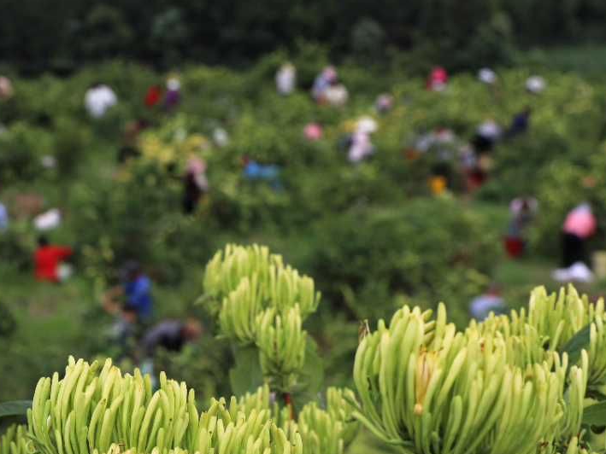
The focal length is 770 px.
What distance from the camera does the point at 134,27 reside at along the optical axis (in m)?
30.6

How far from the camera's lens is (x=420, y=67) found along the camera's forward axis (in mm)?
22587

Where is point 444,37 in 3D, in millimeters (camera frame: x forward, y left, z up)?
(27395, -5020, 6716)

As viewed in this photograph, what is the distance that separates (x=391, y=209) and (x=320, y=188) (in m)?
1.04

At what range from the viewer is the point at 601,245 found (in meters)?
9.95

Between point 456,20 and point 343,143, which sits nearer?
point 343,143

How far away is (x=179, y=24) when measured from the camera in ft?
95.7

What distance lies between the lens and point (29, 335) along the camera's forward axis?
7.44 metres

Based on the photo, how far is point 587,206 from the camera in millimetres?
9590

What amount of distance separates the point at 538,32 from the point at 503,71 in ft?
55.9

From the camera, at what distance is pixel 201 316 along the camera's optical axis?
709 centimetres

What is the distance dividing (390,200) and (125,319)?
5374 mm

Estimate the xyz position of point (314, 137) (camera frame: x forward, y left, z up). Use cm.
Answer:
(1338, -19, 154)

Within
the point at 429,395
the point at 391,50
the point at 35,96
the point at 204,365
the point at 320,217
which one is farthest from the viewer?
the point at 391,50

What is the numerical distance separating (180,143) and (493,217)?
15.5 ft

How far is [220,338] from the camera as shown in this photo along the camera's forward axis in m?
1.24

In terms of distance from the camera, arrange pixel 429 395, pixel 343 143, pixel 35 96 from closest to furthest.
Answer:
pixel 429 395 < pixel 343 143 < pixel 35 96

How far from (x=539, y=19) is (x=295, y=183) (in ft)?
95.9

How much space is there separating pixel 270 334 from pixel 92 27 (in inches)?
1184

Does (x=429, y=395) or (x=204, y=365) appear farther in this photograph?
(x=204, y=365)

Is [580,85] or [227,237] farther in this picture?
[580,85]

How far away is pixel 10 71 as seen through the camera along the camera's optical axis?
1849 centimetres

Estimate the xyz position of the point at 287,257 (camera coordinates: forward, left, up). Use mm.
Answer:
(8668, 170, -341)
